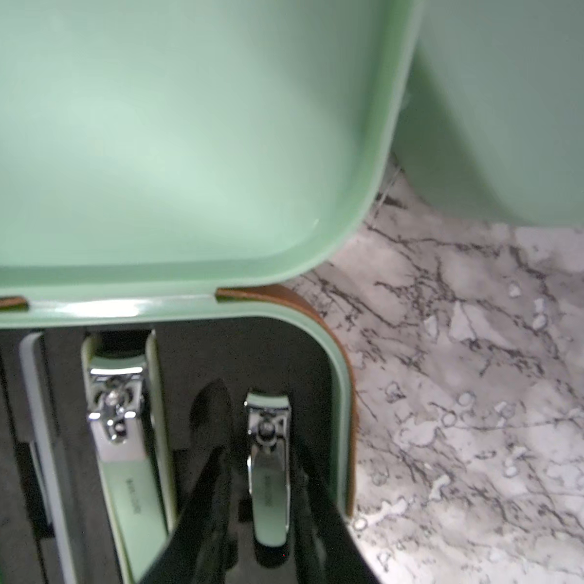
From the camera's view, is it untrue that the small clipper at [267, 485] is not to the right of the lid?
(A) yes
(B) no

A

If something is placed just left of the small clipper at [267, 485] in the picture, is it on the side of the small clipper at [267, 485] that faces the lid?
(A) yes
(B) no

A

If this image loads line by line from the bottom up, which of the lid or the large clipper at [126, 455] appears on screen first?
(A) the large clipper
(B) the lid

A

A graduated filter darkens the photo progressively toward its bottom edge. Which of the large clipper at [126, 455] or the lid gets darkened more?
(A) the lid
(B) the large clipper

B

